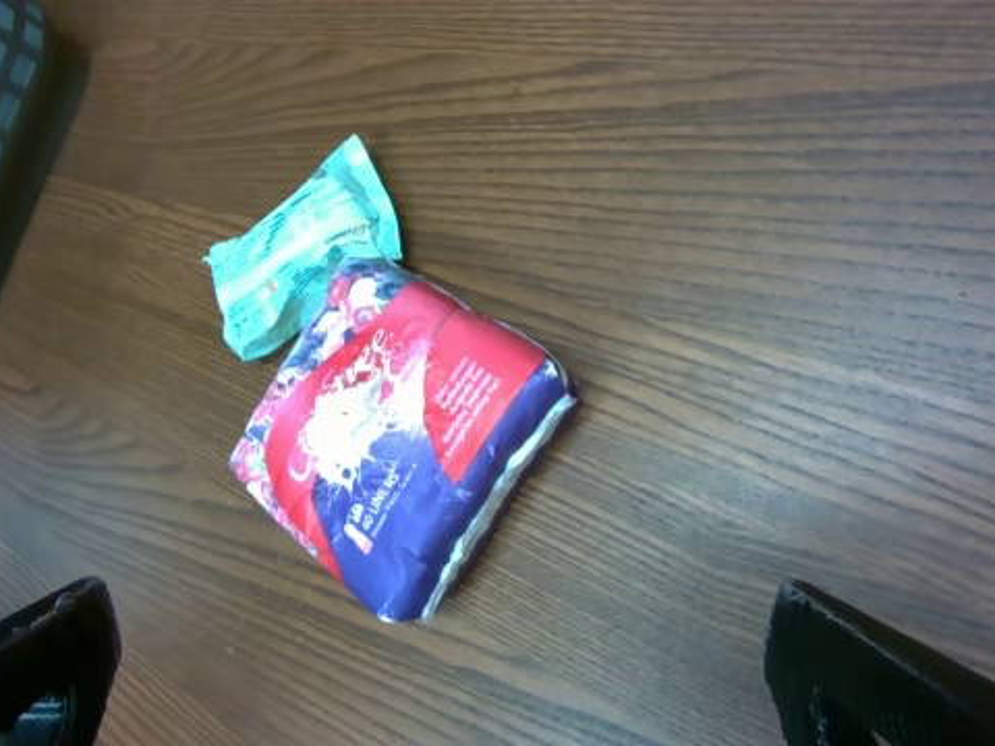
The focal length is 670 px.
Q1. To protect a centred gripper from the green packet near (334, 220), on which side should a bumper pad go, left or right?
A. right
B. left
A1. B.

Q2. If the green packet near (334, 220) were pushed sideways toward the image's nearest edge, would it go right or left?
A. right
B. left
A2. B.

